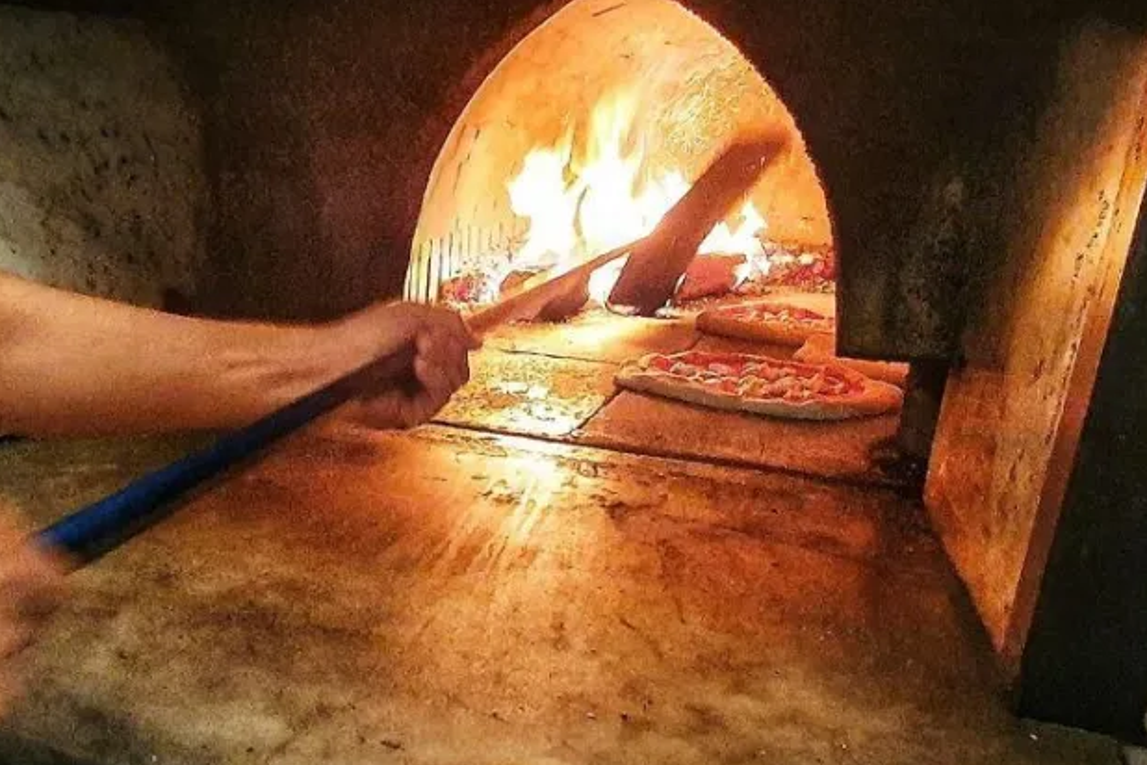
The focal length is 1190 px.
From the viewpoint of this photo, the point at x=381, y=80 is 1157 mm away.
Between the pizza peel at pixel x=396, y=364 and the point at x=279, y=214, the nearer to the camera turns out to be the pizza peel at pixel x=396, y=364.
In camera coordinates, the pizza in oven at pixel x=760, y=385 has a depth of 1302 mm.
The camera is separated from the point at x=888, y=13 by 946 mm.
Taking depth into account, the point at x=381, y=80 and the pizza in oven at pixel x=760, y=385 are 512 mm apart.
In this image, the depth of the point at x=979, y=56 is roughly 921 mm.
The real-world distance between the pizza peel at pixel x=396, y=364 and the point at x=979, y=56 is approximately 515 mm.
